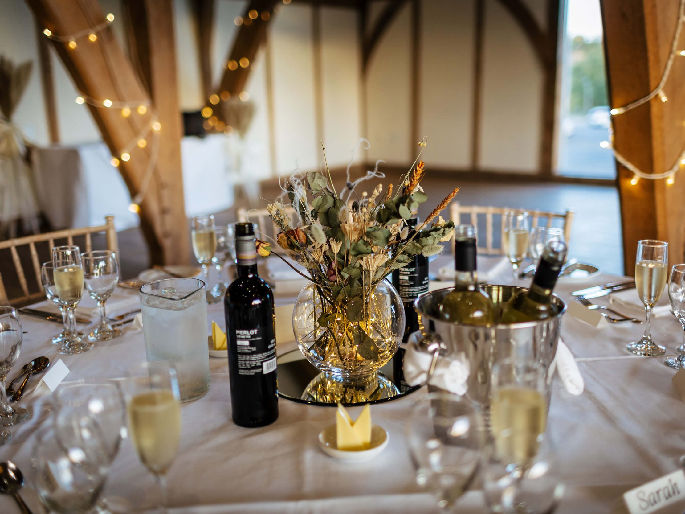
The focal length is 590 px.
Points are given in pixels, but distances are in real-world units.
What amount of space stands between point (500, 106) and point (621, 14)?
21.9ft

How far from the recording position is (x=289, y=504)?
0.87 meters

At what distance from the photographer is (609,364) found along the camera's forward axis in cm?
133

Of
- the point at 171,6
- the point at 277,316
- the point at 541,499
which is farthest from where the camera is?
the point at 171,6

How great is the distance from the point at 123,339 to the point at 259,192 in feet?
20.2

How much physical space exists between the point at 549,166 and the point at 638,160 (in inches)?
240

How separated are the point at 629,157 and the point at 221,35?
270 inches

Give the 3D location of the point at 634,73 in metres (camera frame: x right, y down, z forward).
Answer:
(1.26, -0.79, 2.54)

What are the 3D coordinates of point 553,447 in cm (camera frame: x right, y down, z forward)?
(25, 23, 71)

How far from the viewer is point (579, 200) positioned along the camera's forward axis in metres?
7.18

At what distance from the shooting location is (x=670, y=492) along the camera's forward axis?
0.85 meters

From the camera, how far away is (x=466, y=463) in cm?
71

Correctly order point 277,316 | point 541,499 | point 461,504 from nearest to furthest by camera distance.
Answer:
point 541,499 < point 461,504 < point 277,316

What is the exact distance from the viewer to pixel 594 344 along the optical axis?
4.73 feet

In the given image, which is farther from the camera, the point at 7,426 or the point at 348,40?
the point at 348,40

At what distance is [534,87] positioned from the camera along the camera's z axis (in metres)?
8.48

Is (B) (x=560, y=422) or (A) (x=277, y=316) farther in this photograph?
(A) (x=277, y=316)

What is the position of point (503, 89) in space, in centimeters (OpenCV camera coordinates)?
(239, -248, 879)

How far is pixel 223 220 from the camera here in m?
6.42

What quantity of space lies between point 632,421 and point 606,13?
2018 mm

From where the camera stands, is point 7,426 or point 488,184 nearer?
point 7,426

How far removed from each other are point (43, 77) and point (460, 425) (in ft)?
23.6

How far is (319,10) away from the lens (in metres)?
9.52
